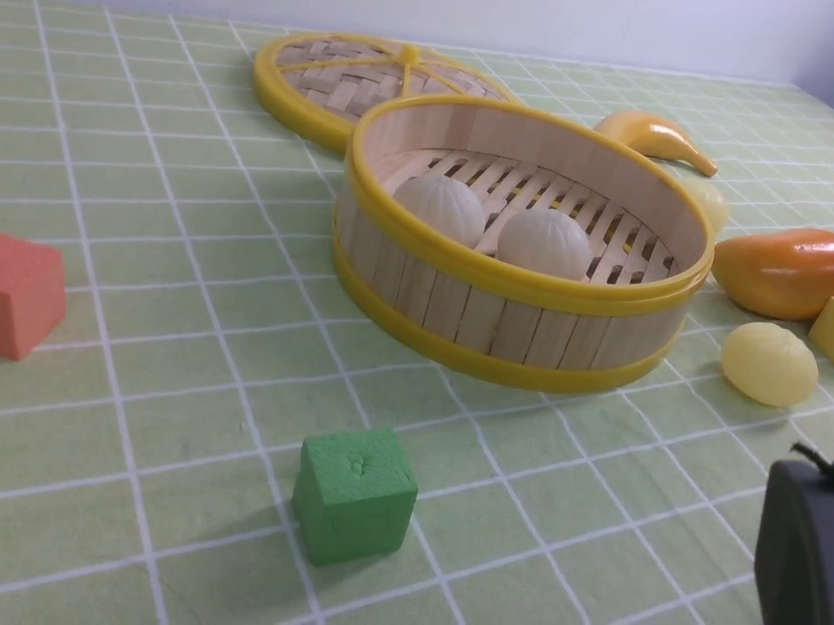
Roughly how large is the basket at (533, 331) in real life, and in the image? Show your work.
Physical size ≈ 19.2 cm
Edge pixels: (344, 185), (686, 308)
Size in pixels = √((686 − 344)² + (308 − 185)²) = 363 px
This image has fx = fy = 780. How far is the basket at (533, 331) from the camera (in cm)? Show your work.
Depth = focal length × physical size ÷ size in pixels = 780 × 19.2 ÷ 363 = 41.3 cm
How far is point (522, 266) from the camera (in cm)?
40.6
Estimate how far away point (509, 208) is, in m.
0.486
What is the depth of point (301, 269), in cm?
42.6
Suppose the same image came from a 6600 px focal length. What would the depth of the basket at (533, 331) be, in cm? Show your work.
Depth = focal length × physical size ÷ size in pixels = 6600 × 19.2 ÷ 363 = 349.1 cm
